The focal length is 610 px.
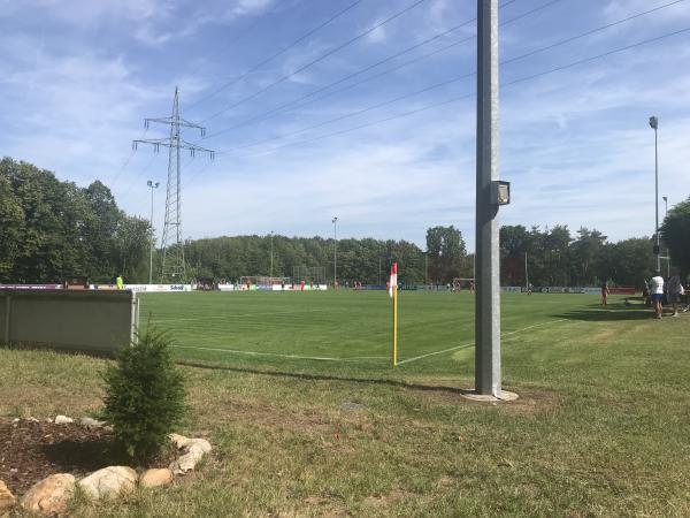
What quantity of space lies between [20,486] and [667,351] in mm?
13248

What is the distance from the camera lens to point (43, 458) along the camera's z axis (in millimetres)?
5375

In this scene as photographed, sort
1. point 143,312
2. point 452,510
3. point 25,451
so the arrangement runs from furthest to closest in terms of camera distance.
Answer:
point 143,312, point 25,451, point 452,510

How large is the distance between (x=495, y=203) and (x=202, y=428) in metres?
5.12

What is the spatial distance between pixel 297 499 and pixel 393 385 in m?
5.24

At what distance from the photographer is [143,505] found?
4441 mm

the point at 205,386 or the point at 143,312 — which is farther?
the point at 143,312

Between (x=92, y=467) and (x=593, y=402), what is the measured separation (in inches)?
249

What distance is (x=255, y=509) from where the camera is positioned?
443cm

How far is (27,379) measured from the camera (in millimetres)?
9672

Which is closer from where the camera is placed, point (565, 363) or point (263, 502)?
point (263, 502)

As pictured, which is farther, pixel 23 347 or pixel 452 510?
pixel 23 347

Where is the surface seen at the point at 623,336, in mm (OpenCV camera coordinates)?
(7947, 2212, 17453)

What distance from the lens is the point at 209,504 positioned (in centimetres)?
448

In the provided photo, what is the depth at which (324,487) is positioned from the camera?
16.1 feet

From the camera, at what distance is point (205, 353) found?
14797 mm

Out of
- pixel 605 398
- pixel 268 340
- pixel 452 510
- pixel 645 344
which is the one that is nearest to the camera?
pixel 452 510

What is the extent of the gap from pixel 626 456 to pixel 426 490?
2.17 m

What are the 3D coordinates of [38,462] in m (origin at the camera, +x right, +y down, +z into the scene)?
(-2.65, 1.75, 5.29)

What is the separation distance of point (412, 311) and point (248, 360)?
19.9 meters

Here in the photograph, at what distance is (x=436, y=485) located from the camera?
498 cm

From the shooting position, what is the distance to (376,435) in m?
6.53

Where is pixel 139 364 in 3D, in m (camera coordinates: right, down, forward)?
(-1.80, 0.92, 5.37)
